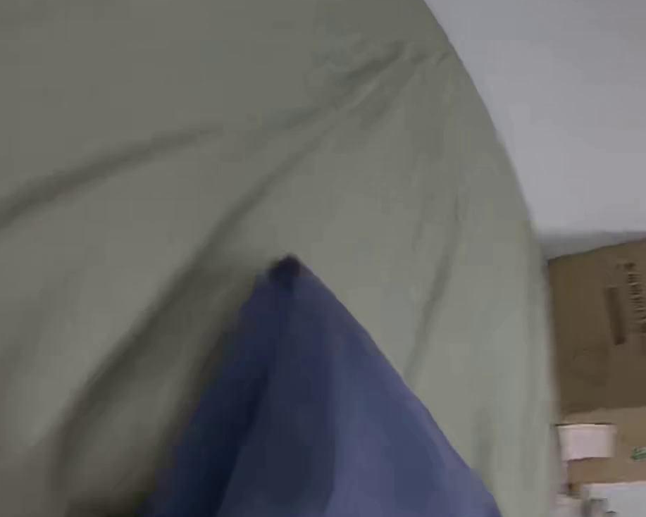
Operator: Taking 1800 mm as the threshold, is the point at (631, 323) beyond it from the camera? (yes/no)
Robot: no
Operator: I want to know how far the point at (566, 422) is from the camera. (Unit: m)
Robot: 0.857 m
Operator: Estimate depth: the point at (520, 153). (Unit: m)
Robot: 1.076 m
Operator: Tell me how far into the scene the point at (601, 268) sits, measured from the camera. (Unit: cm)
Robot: 114.1 cm
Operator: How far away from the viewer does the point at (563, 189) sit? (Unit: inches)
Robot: 43.0 in
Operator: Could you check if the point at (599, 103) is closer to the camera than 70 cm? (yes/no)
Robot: no
